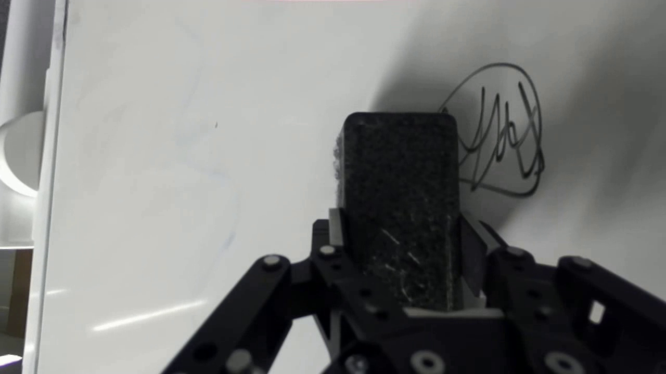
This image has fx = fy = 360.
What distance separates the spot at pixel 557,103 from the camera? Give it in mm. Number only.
163

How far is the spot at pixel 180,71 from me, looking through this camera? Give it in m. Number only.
0.265

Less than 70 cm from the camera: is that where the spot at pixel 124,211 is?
Yes.

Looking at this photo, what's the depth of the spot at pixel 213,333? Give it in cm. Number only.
8.7

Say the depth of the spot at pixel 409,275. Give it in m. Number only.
0.150

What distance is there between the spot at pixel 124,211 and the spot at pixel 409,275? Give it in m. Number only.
0.232

